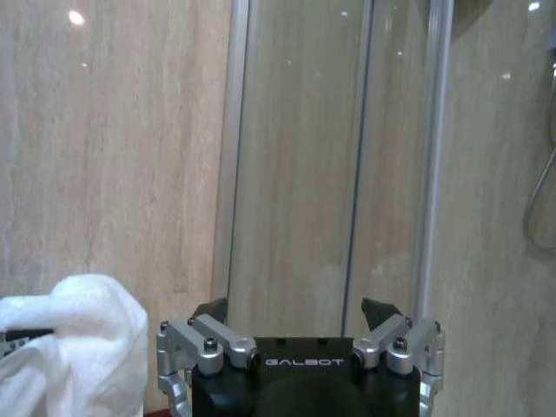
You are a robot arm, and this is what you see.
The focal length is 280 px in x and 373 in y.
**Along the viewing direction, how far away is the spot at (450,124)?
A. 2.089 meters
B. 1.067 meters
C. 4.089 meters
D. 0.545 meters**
B. 1.067 meters

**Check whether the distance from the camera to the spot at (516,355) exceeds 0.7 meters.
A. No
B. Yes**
B. Yes

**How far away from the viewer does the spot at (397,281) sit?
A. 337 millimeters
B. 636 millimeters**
A. 337 millimeters

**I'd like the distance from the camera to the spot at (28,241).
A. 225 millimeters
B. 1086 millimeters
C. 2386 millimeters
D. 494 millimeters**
D. 494 millimeters

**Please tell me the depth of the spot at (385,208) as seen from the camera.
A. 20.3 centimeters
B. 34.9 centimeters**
B. 34.9 centimeters

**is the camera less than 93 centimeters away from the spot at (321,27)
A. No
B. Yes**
B. Yes

